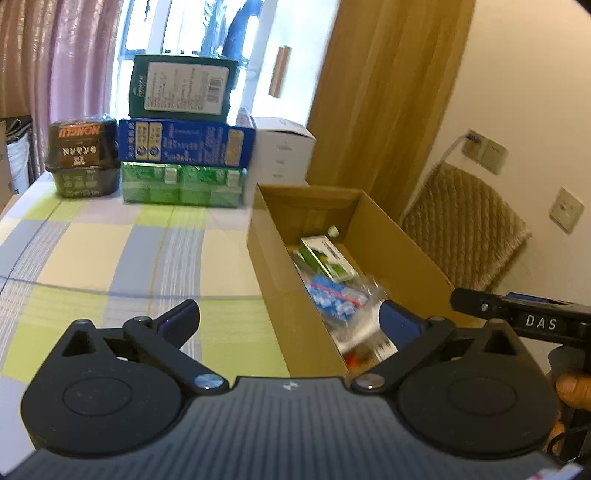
Input: Which is at less depth: pixel 198,68 or pixel 221,209? Return JSON.
Output: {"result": "pixel 198,68"}
Input: Who is nearer to the camera, pixel 147,72 or pixel 199,336? Return JSON.
Output: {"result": "pixel 199,336"}
Input: Pick the farther one: pixel 337,222 or pixel 190,51. Return JSON.
Output: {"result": "pixel 190,51"}
Input: Compute the depth of pixel 359,240 in camera coordinates. Give it in centimeters. Return JSON.
Output: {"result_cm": 52.7}
Input: Q: distance between pixel 221,209 and pixel 147,72 in centimeters? Return JSON.
Output: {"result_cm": 33.3}
